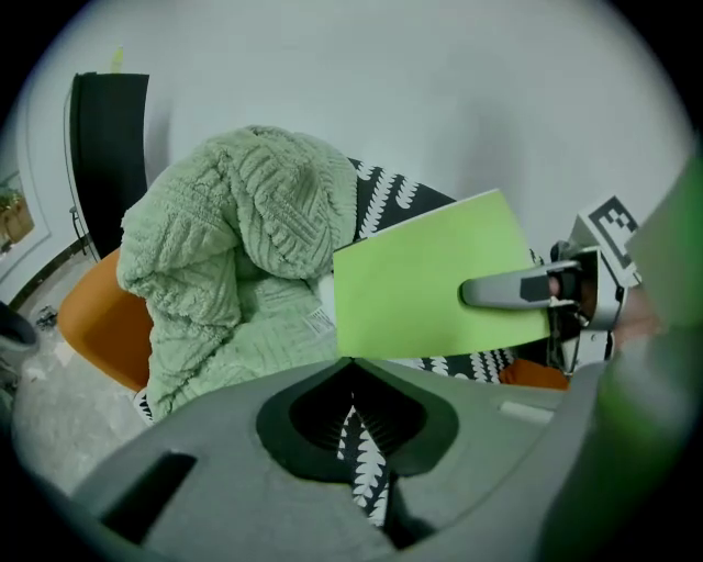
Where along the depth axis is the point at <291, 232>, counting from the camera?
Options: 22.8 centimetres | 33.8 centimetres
22.8 centimetres
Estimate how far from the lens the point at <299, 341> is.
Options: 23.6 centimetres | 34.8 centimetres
23.6 centimetres
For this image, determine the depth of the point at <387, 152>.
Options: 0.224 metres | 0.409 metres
0.409 metres
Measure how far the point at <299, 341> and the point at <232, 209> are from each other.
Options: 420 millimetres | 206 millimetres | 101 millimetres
206 millimetres
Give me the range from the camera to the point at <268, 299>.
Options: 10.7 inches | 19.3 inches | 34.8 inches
10.7 inches
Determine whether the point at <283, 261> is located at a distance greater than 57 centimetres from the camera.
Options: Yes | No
No
